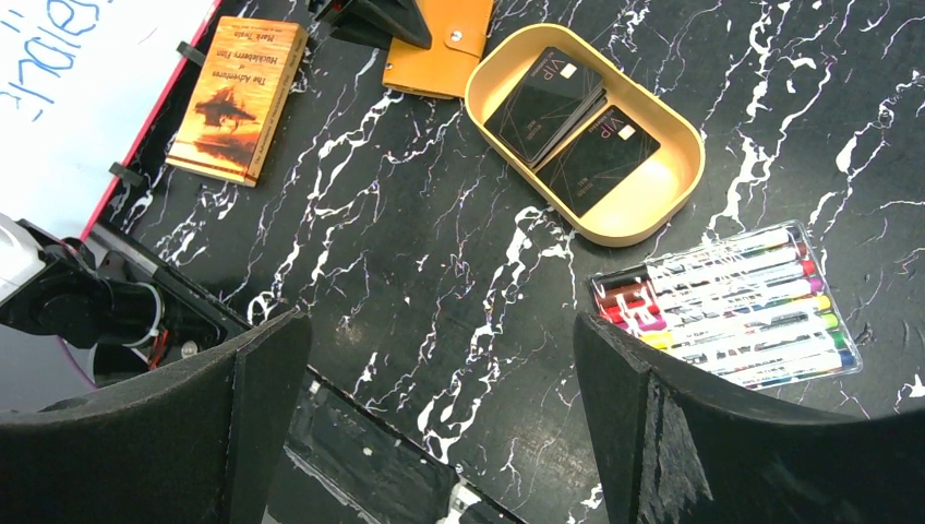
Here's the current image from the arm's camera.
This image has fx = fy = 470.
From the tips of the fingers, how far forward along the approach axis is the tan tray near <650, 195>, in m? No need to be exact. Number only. 0.18
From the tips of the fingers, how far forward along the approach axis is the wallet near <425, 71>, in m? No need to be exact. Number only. 0.33
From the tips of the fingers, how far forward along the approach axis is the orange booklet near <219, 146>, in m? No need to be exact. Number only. 0.33
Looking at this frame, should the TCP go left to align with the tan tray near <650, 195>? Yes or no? No
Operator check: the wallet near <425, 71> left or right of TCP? left
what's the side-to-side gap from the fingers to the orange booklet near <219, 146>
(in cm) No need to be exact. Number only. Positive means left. 24
